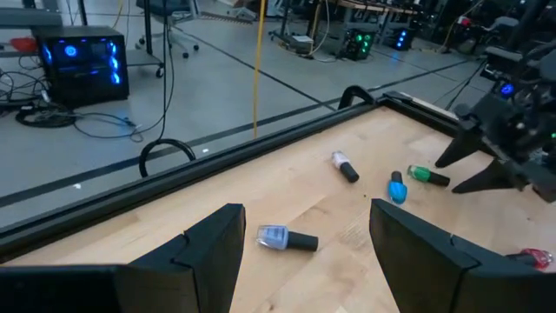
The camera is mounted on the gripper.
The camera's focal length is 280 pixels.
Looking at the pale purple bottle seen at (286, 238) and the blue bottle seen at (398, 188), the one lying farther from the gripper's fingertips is the blue bottle.
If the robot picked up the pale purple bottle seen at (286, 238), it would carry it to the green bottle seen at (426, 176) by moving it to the right in the frame.
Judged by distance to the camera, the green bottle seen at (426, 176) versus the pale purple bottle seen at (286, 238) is farther.
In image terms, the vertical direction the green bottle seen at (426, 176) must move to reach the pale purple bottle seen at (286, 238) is down.
